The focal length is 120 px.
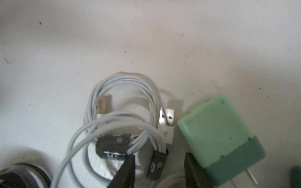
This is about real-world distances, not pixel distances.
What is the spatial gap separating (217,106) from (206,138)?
22 millimetres

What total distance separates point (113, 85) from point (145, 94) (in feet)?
0.109

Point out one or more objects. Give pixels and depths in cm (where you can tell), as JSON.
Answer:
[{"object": "coiled white cable", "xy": [124, 87]}, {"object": "light teal plug adapter", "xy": [218, 134], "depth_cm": 7.8}]

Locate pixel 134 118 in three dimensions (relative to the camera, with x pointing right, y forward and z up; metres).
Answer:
(-0.014, 0.108, -0.020)

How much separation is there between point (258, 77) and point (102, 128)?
14.3 cm

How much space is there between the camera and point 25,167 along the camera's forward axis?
0.114 metres

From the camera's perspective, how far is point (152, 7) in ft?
0.417

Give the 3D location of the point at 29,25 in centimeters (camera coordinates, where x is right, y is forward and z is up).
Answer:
(-14.0, 14.7, 7.4)

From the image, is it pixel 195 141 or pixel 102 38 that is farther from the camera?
pixel 102 38

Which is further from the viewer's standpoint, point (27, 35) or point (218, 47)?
point (27, 35)

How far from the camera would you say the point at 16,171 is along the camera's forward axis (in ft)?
0.352

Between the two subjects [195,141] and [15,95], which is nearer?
[195,141]

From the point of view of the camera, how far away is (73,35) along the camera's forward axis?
136 mm

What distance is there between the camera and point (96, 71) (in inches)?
4.96

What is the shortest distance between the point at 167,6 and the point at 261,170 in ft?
0.539

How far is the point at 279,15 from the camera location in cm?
10.7

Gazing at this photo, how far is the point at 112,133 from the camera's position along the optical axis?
106 mm

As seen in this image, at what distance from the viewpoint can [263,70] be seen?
0.102m
